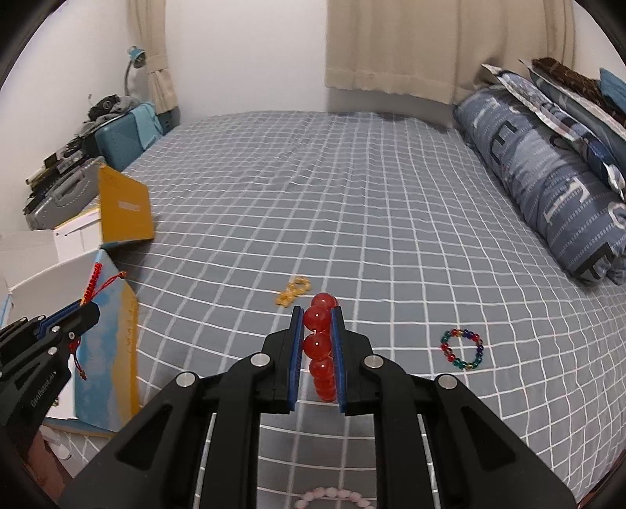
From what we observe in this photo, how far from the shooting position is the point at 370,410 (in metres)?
0.062

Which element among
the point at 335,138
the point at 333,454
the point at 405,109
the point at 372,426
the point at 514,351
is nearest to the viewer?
the point at 333,454

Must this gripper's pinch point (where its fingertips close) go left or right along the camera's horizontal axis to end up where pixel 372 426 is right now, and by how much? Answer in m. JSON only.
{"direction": "right", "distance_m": 0.055}

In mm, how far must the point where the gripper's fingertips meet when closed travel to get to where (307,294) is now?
209

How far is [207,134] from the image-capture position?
2.904ft

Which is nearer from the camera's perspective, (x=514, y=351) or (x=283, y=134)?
(x=514, y=351)

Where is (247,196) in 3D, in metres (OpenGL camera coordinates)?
(-0.173, 0.139, -0.551)

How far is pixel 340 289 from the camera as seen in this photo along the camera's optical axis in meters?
0.345

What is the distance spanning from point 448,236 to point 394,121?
0.682m

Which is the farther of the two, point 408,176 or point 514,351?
point 408,176

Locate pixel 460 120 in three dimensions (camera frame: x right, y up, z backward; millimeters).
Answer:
(614, 583, -799)

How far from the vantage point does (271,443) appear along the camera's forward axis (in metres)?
0.190

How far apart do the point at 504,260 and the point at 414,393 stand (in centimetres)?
46.3

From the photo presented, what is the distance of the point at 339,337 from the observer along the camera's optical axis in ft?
0.291

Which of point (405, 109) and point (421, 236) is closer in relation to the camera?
point (421, 236)

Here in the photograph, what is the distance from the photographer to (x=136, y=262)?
37.6 centimetres

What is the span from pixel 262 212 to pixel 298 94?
2.540 feet

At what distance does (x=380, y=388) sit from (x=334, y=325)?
39 mm

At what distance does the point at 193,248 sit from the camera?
41.1 centimetres

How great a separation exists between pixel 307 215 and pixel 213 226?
0.198 meters

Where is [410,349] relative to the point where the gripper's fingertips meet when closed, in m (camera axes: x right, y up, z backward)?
(0.111, -0.081, -0.139)

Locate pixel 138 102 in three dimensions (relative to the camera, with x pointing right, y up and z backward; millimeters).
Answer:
(-959, 806, -805)

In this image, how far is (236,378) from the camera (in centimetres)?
6.3

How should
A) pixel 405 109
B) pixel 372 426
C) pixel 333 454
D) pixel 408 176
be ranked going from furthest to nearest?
pixel 405 109, pixel 408 176, pixel 372 426, pixel 333 454

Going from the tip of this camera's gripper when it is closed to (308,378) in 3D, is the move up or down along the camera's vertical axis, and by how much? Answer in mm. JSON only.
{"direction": "down", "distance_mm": 103}

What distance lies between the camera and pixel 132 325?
0.264m

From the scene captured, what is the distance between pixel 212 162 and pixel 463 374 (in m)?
0.870
